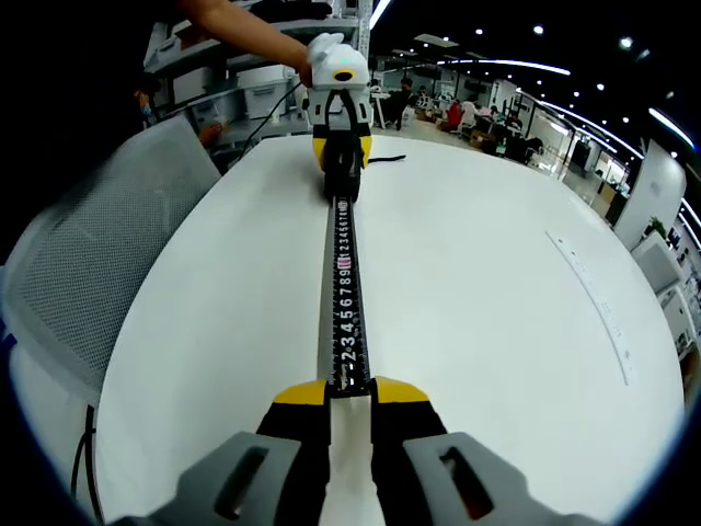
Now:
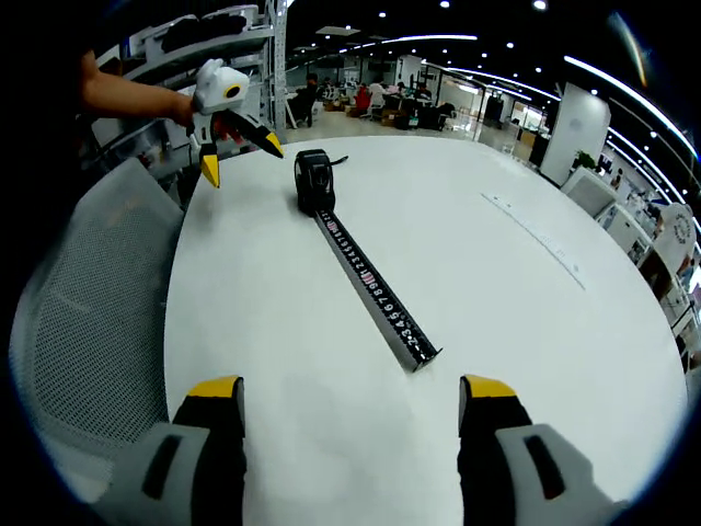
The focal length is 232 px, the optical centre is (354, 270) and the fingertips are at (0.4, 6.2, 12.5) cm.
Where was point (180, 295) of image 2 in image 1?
[174, 249]
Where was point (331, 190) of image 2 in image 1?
[357, 174]
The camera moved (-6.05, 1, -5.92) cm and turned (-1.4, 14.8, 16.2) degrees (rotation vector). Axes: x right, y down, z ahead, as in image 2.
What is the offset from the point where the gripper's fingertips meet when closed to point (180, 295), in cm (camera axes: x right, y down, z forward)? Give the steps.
Same point in image 1: (174, 249)
Lens distortion: too large to triangulate
Depth ≈ 21.7 cm
Right of the camera ≈ -20.6 cm
Down from the camera ≈ 3.0 cm
Offset = (right, down, depth) - fingertips = (-20.6, 3.0, 21.7) - (0.4, 6.2, 12.5) = (-21.0, -3.2, 9.2) cm
Would the fingertips close on that exact spot? no
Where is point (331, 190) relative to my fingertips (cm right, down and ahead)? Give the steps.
Same point in image 1: (357, 174)
Lens distortion: small
Without the rotation = (357, 174) rotated by (1.4, -14.8, -16.2) degrees = (267, 175)
Shift in x = 267 - 331 = -64 px
Pixels from centre = 267 - 354 = -87 px
Depth = (focal length × move right - pixels from centre × move ahead) / shift = (232 × (-6.05) - (-87) × (-5.92)) / (-64) = (-1403.6 - 515.04) / (-64) = -1918.64 / (-64) = 30.0 cm
Right of the camera ≈ -3.1 cm
Down from the camera ≈ -10.8 cm
Offset = (right, down, depth) - fingertips = (-3.1, -10.8, 30.0) - (0.4, 6.2, 12.5) = (-3.5, -17.0, 17.5) cm
Would the fingertips close on that exact spot? no
